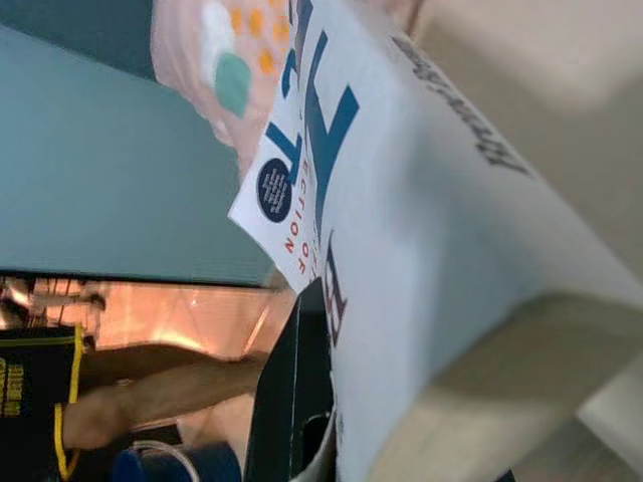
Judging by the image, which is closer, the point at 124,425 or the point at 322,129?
the point at 322,129

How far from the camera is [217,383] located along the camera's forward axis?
0.991 meters

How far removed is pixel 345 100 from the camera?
0.074 meters

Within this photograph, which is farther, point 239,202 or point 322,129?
point 239,202

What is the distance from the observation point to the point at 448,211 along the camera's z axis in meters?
0.045

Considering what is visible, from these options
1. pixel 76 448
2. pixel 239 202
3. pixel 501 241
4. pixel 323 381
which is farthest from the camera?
pixel 76 448

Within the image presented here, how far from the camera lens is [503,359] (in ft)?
0.127

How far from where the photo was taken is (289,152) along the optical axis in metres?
0.154

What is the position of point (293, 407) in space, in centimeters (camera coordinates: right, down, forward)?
(-0.4, 2.8, 6.5)

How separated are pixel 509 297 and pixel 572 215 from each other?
0.017m

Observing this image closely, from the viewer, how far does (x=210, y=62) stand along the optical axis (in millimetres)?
379

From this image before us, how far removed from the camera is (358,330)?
5.7 centimetres

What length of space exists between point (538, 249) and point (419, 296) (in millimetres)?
13

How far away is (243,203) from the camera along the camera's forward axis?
17.7cm

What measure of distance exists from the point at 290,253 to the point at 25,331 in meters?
0.937

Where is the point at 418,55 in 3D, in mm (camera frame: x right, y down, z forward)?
(18, -33, 73)

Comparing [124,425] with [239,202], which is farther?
[124,425]

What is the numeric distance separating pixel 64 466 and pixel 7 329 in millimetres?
307

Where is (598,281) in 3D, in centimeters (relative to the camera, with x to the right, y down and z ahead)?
(2.5, 0.4, 3.7)

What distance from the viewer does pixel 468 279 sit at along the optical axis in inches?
1.57

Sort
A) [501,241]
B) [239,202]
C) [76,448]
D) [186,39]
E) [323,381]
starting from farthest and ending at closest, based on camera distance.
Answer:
[76,448], [186,39], [239,202], [323,381], [501,241]
